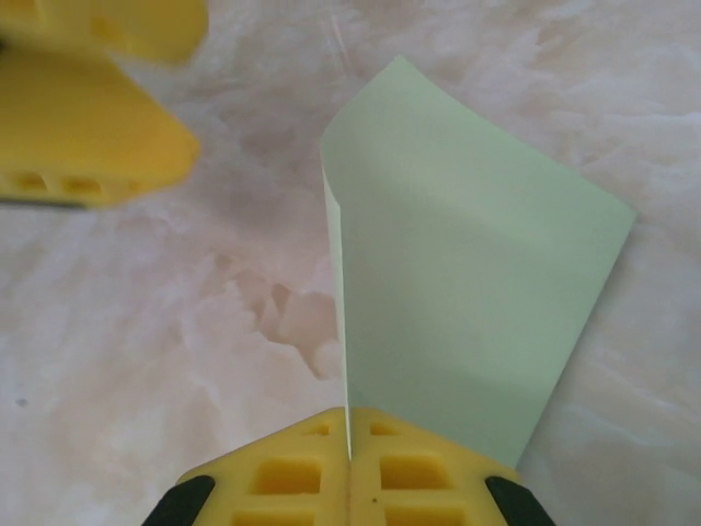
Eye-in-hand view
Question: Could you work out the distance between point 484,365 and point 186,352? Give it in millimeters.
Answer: Close to 109 mm.

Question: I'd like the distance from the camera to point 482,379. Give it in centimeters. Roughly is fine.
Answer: It's roughly 13 cm from the lens.

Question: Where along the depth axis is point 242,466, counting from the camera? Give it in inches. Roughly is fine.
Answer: Around 3 in.

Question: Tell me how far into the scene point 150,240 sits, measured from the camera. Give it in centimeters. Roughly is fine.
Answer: It's roughly 20 cm from the lens.

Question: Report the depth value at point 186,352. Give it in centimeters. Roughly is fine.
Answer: Approximately 16 cm.

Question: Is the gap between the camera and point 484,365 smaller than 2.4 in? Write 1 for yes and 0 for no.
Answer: 0

